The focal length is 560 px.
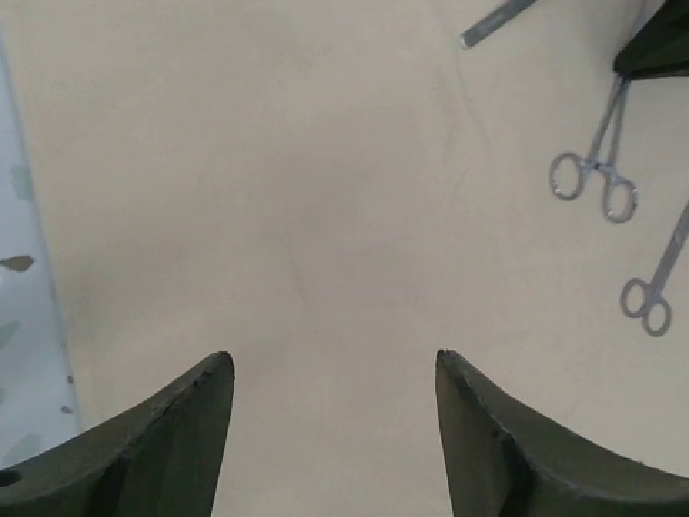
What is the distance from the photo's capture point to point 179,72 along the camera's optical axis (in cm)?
27.1

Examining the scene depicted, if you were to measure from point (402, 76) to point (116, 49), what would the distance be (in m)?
0.150

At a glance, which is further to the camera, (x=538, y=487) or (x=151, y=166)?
(x=151, y=166)

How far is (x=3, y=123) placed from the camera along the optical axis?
24.6cm

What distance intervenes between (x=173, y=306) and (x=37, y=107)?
10.6 centimetres

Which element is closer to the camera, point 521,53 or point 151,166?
point 151,166

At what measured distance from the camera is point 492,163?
0.341 m

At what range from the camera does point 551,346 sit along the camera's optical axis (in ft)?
1.189

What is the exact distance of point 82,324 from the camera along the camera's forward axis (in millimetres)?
257

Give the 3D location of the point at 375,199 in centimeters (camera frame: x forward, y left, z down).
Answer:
(31.1, -1.8, -3.3)

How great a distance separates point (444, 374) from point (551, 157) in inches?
10.58

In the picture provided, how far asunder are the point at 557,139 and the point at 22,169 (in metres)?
0.306

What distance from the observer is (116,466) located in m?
0.079

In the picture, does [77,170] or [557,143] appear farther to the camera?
[557,143]

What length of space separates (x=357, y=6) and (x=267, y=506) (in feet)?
0.893

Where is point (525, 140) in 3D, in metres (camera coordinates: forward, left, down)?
(0.351, -0.116, -0.075)

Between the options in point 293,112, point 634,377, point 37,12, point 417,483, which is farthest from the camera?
point 634,377

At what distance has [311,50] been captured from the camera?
0.295 metres

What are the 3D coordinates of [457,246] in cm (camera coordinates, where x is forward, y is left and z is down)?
(33.3, -6.8, -0.7)

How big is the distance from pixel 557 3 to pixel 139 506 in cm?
38.1

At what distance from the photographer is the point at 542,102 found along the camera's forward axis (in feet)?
1.165

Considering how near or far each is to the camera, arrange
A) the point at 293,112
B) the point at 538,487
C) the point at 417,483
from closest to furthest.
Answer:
the point at 538,487 → the point at 293,112 → the point at 417,483

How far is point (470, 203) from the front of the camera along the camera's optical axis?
0.335 metres
